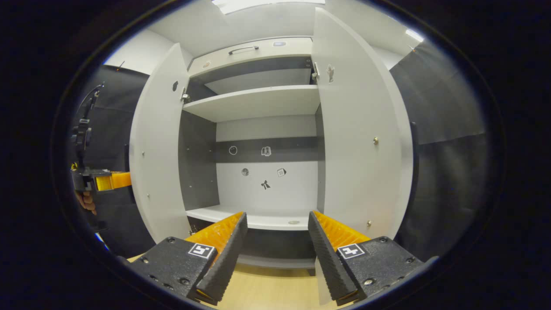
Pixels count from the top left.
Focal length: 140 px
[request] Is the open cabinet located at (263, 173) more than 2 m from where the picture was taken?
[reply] no
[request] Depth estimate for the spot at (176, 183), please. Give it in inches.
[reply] 15.4 in
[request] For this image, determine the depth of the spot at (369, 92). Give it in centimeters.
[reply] 10.1 cm
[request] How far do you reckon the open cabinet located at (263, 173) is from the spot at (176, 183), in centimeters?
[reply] 39.6 cm
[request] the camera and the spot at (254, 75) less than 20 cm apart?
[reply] no
